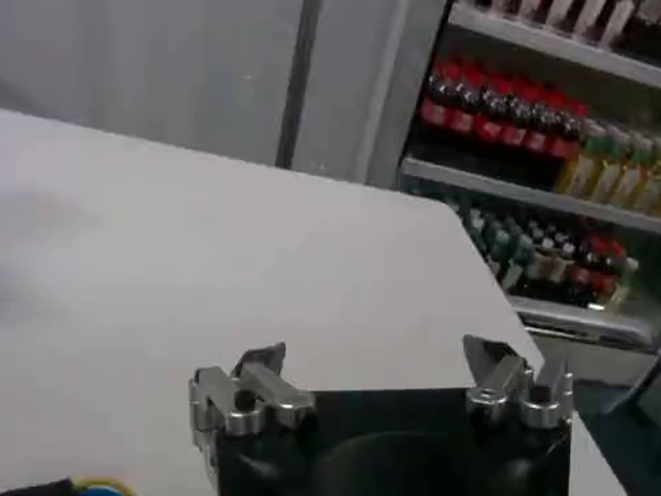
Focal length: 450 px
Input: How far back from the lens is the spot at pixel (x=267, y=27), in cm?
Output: Around 156.6 centimetres.
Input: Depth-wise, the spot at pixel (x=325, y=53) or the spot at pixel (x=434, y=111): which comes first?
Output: The spot at pixel (x=434, y=111).
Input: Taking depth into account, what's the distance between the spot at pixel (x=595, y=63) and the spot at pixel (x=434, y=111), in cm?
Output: Around 39.8 centimetres.
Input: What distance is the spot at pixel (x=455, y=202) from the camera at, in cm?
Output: Around 132.4 centimetres.
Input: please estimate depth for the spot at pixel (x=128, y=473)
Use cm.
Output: Around 25.4 centimetres.
